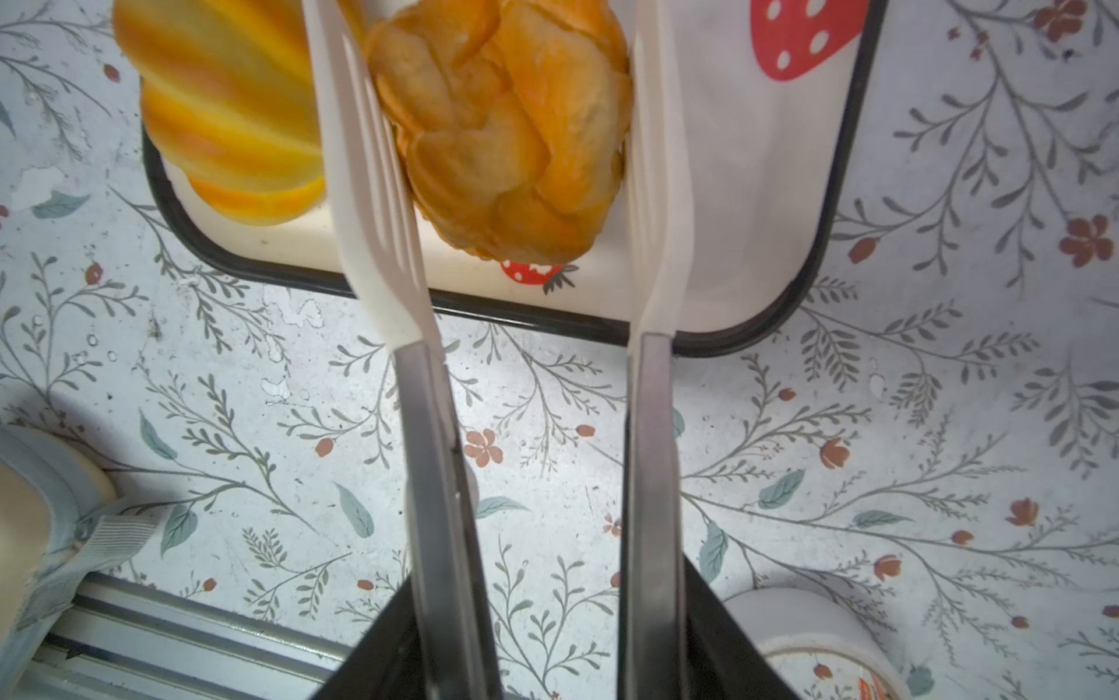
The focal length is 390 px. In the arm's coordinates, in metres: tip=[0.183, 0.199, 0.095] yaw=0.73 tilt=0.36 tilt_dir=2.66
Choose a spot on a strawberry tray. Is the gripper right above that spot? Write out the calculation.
Strawberry tray: at (532, 312)
Where the gripper would land: (575, 435)
Offset right in the picture ≈ -0.016 m
Offset up in the picture ≈ 0.053 m
Picture right, in the arm's axes = (cos(yaw), sin(yaw)) = (cos(0.73), sin(0.73)) = (0.745, 0.667)
Picture up, in the arm's axes = (-sin(yaw), cos(yaw)) = (-0.667, 0.745)
Move = offset right × picture right + offset up × picture up = -0.016 × (0.745, 0.667) + 0.053 × (-0.667, 0.745) = (-0.047, 0.029) m
Target = tip + move = (0.183, 0.199) + (-0.047, 0.029) = (0.136, 0.228) m
Distance to move = √((-0.047)² + 0.029²) = 0.055 m
Lined up (within 0.02 m)? 0.055 ≥ 0.02, so no
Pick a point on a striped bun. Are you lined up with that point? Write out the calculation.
Striped bun: at (230, 122)
Where the gripper would land: (575, 435)
Offset right in the picture ≈ -0.104 m
Offset up in the picture ≈ 0.110 m
Picture right, in the arm's axes = (cos(yaw), sin(yaw)) = (cos(0.73), sin(0.73)) = (0.745, 0.667)
Picture up, in the arm's axes = (-sin(yaw), cos(yaw)) = (-0.667, 0.745)
Move = offset right × picture right + offset up × picture up = -0.104 × (0.745, 0.667) + 0.110 × (-0.667, 0.745) = (-0.151, 0.013) m
Target = tip + move = (0.183, 0.199) + (-0.151, 0.013) = (0.032, 0.212) m
Distance to move = √((-0.151)² + 0.013²) = 0.152 m
Lined up (within 0.02 m)? 0.152 ≥ 0.02, so no
